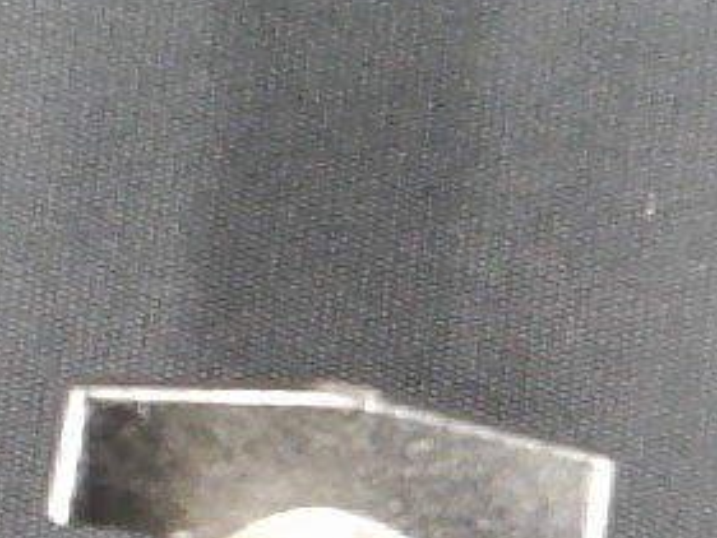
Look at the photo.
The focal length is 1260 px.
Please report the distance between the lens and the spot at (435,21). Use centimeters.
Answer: The depth is 27.8 cm.
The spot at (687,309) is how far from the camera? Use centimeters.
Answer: It's 27.1 cm away.
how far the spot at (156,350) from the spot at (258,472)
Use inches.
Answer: approx 6.4 in
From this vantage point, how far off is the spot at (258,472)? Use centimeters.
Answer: Looks like 10.3 cm.
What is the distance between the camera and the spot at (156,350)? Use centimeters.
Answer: Close to 26.2 cm.
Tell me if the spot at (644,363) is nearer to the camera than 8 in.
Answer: No
